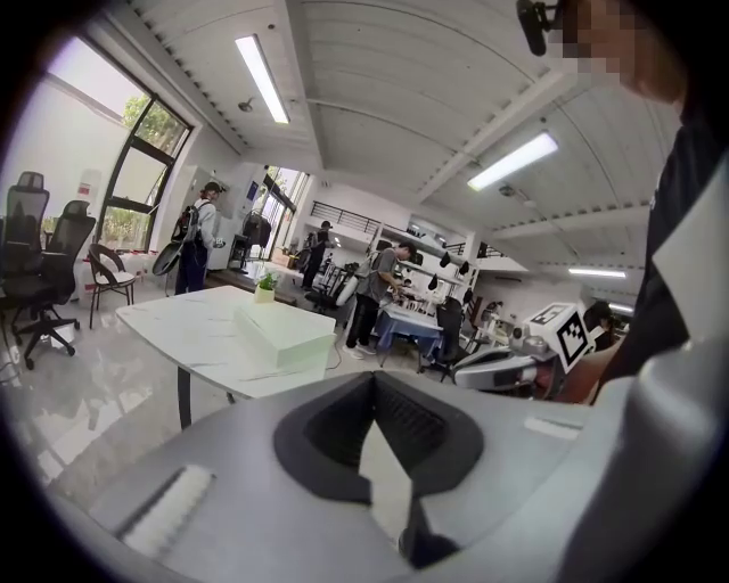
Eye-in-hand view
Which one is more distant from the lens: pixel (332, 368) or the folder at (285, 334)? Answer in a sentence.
Of pixel (332, 368) and the folder at (285, 334), the more distant from the viewpoint is pixel (332, 368).
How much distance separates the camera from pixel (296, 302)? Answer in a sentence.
Pixel (296, 302) is at a depth of 10.0 ft.
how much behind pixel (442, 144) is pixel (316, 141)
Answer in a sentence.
Along the viewing axis, pixel (316, 141) lies beyond pixel (442, 144) by 1.1 ft.
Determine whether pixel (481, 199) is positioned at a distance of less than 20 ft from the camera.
Yes.
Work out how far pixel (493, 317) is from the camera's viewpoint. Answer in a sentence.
The distance between the lens and pixel (493, 317) is 9.0 ft.
